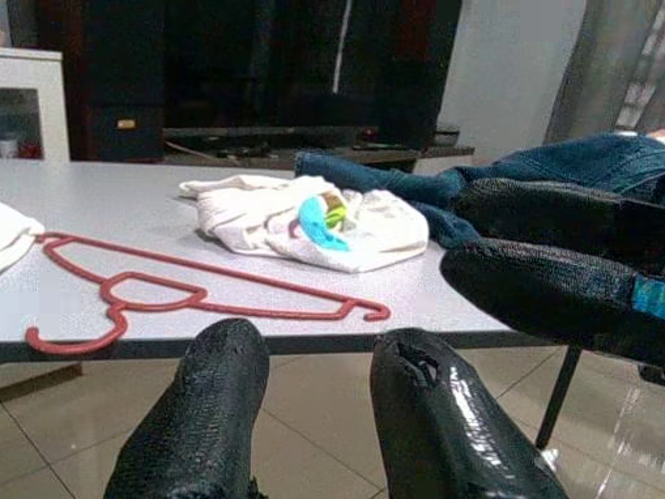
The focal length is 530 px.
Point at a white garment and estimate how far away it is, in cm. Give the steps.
Position in the image: (244, 209)
Opposite edges: (198, 200), (427, 241)
Size in the image = √((427 - 198)² + (241 - 200)²) = 233 px
True size ≈ 25.8 cm
Distance from the camera = focal length × true size / size in the image = 530 × 25.8 / 233 = 58.7 cm
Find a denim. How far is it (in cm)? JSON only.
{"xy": [636, 169], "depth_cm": 63.5}
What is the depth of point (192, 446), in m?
0.063
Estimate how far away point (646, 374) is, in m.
0.160
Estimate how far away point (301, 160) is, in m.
0.663
